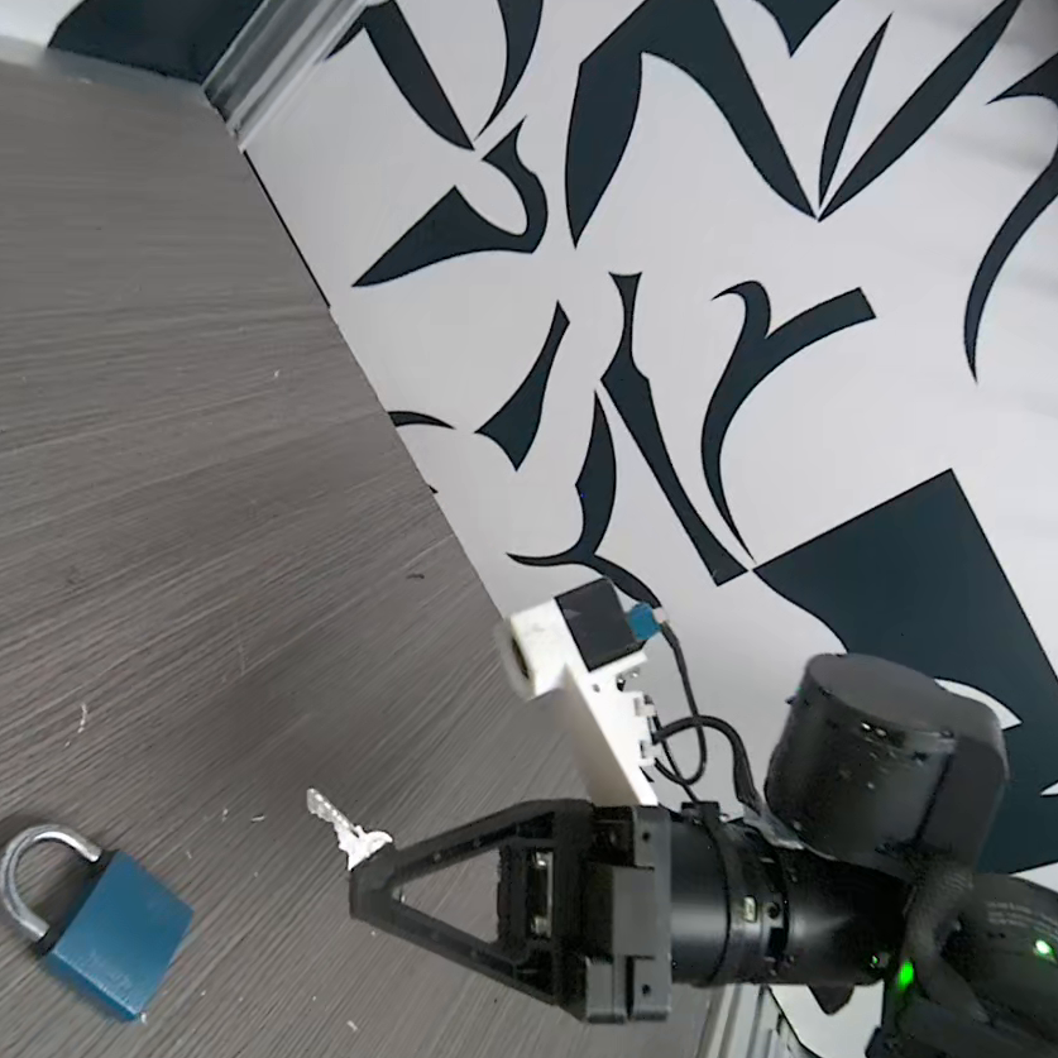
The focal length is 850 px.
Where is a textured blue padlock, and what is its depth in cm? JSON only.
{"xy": [114, 946], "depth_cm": 30.5}
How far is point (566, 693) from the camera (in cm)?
32.2
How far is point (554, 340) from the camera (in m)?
0.610
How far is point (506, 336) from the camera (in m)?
0.625
